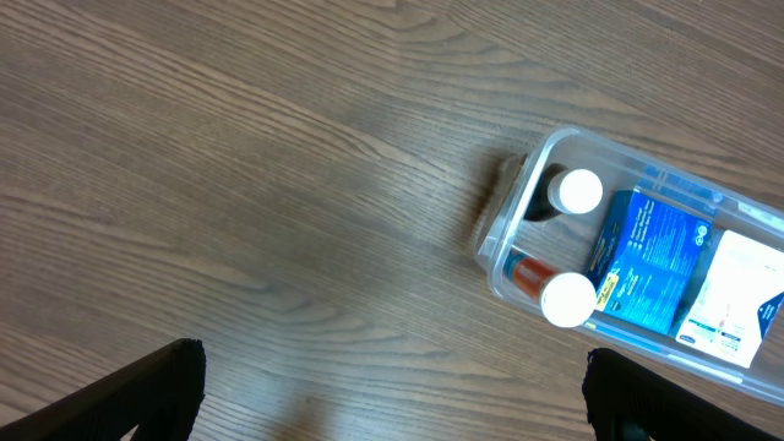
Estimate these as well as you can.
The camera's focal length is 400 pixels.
From this photo, how wide is the white cap at [567, 300]? (Unit: cm) A rough figure will do. Leave out the unit.
3

What's the depth of the white cap at [567, 300] in this frame? (Unit: cm) A rough figure will do. Leave out the unit.
24

what is distance of the bottle at [567, 194] to the camera
(Unit: cm) A rough figure will do. Leave out the unit.
26

